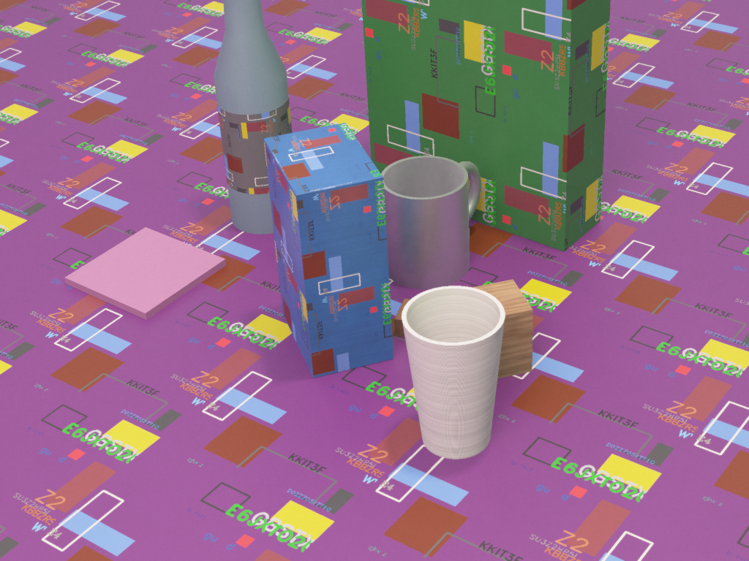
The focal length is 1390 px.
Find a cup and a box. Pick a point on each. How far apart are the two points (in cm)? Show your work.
Cup: at (454, 367), depth ≈ 88.8 cm
Box: at (330, 247), depth ≈ 96.8 cm
Offset across the image ≈ 11.3 cm
Depth offset = 96.8 − 88.8 = 8.0 cm
Distance = √(offset across the image² + depth offset²) = √(11.3² + 8.0²) = 13.8 cm
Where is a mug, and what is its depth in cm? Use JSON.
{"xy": [429, 222], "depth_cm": 107.8}
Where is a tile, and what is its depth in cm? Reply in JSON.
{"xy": [145, 272], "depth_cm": 114.3}
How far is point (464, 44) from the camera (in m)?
1.109
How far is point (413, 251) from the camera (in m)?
1.095
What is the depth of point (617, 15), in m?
1.543
